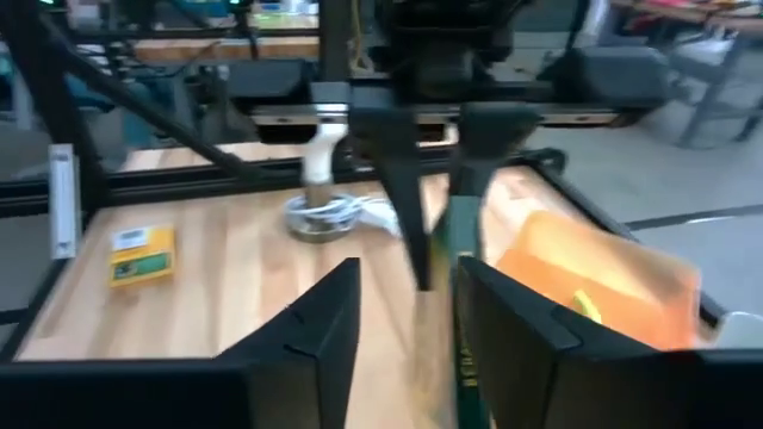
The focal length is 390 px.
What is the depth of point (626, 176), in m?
2.43
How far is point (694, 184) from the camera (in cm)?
238.6
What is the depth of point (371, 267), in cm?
50.0
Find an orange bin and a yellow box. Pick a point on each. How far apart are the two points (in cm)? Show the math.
Orange bin: pixel (568, 260), depth ≈ 50.7 cm
Yellow box: pixel (141, 260), depth ≈ 47.9 cm
Offset in the image plane ≈ 54.1 cm
Depth offset = 50.7 - 47.9 = 2.8 cm
Total distance = sqrt(offset in the image plane^2 + depth offset^2) = sqrt(54.1^2 + 2.8^2) = 54.2 cm
